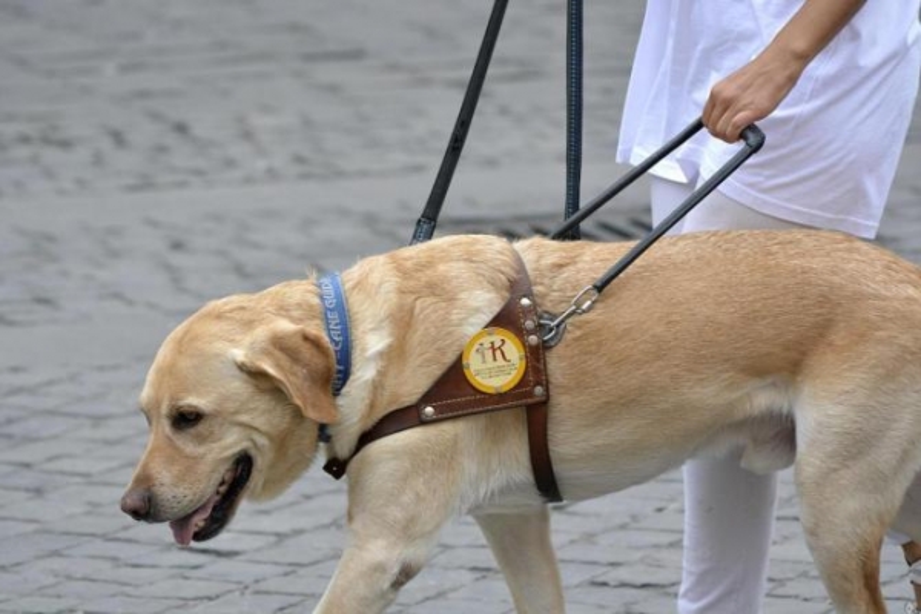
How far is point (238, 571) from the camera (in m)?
10.805
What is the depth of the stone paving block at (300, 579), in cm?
1060.9
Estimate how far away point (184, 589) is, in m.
10.516
